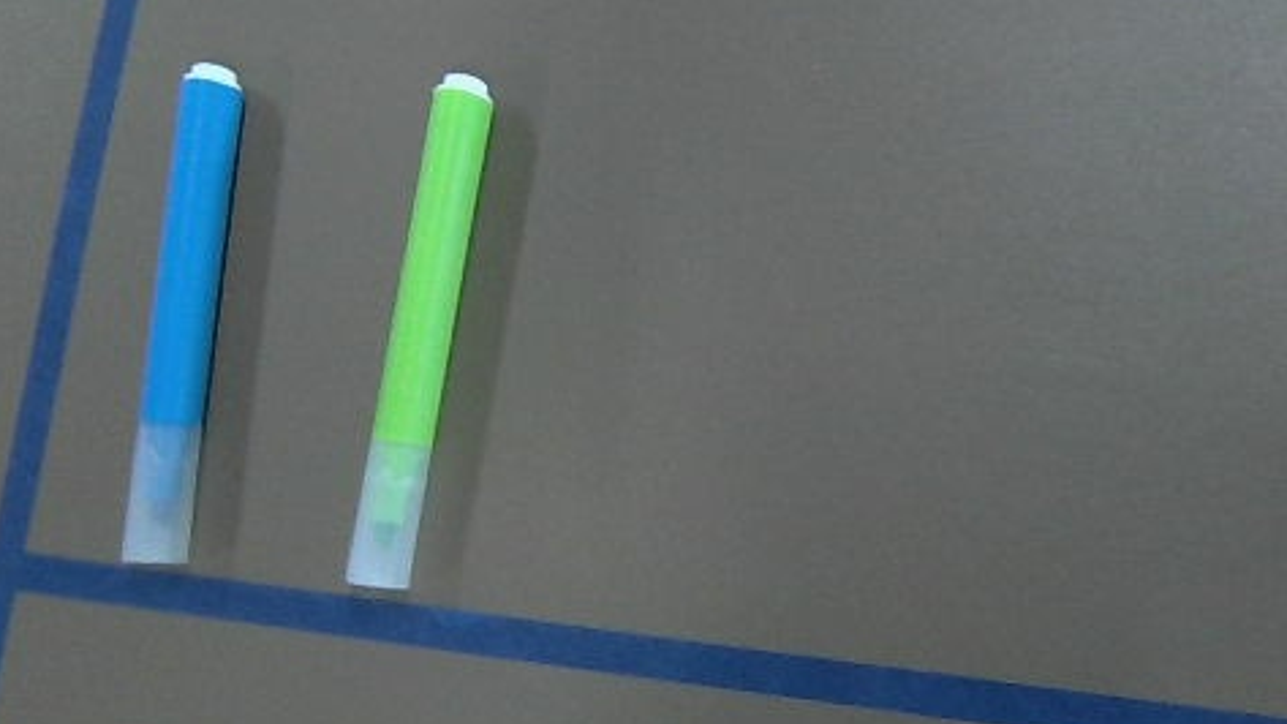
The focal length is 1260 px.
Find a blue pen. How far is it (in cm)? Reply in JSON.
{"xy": [208, 112], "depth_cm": 33.8}
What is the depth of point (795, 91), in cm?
33.0
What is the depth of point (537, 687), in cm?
30.7
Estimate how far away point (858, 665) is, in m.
0.298
